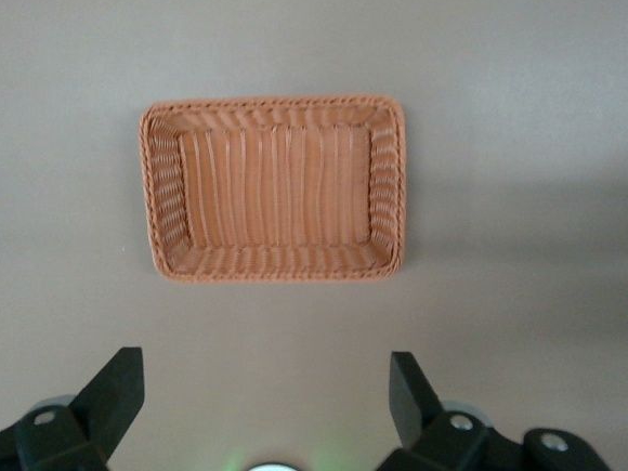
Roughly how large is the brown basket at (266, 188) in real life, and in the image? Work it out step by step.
Physical size: about 34.4 cm
Edges: (146, 189), (404, 187)
Apparent size = sqrt((404 - 146)^2 + (189 - 187)^2) = 258 px
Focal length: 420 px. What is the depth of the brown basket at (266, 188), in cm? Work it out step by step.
Depth = focal length * physical size / apparent size = 420 * 34.4 / 258 = 56.0 cm
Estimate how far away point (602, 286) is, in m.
0.630
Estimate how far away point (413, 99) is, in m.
0.587
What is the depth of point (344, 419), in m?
0.685
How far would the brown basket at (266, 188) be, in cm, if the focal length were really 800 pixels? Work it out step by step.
Depth = focal length * physical size / apparent size = 800 * 34.4 / 258 = 106.7 cm
